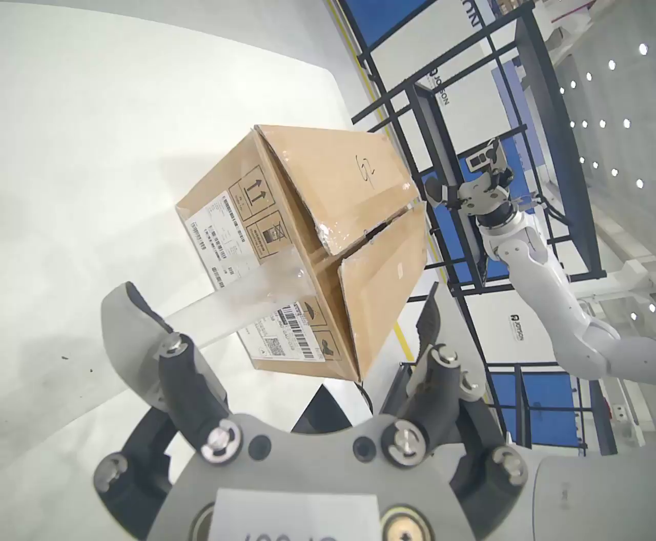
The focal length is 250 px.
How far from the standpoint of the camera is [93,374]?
204mm

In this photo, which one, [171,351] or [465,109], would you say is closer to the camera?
[171,351]

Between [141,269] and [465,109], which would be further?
[465,109]

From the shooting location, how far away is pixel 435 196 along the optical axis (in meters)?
0.445

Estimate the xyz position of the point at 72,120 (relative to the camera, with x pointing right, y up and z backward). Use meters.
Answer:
(-0.240, 0.155, -0.222)

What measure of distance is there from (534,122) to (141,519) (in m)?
3.262

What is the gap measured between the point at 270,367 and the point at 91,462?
18.9 centimetres

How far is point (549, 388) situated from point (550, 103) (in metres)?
3.384

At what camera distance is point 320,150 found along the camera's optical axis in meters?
0.235

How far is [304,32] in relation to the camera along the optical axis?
73.75 inches

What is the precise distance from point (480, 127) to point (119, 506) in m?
3.179

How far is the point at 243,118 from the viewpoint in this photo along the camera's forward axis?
0.392 meters

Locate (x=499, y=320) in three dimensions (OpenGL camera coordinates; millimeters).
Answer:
(2215, -539, -2828)

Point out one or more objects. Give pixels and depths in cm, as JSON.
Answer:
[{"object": "box", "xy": [328, 169], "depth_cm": 23.7}]

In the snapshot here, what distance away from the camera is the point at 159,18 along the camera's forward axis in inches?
38.85

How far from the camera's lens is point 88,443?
19.2 cm

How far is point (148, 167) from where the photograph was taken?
0.892 ft

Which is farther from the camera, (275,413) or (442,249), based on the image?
(442,249)
